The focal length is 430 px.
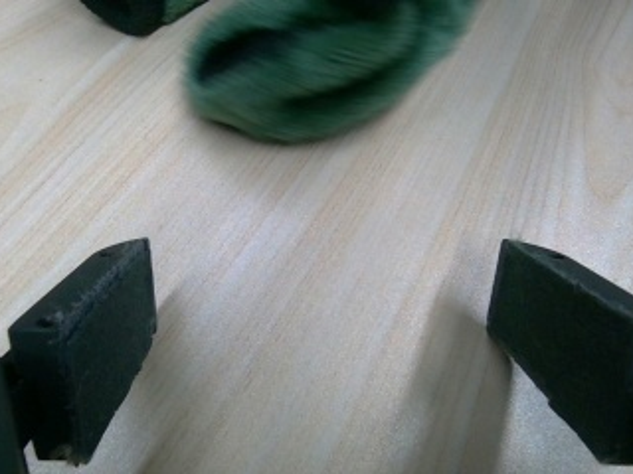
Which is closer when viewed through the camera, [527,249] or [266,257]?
[527,249]

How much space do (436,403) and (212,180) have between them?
8.1 cm

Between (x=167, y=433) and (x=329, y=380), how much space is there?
3.7 cm

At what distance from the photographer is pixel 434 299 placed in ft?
0.36

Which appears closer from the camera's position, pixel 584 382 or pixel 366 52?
pixel 584 382

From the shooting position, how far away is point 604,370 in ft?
0.22

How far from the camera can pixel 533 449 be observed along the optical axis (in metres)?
0.10

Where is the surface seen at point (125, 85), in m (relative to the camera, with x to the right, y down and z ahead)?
(-0.063, -0.050, 0.137)

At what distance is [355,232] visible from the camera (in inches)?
4.61

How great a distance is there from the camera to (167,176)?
121mm

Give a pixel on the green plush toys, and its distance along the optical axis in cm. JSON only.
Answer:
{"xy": [315, 60], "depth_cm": 11.2}

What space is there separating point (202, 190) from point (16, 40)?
97 millimetres

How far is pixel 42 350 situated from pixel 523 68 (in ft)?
0.53

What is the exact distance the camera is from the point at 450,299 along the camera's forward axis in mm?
110

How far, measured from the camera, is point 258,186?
122 millimetres

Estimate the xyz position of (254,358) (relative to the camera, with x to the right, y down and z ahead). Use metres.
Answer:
(-0.015, 0.028, 0.099)

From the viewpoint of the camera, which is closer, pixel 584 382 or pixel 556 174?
pixel 584 382

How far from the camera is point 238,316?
0.340 feet
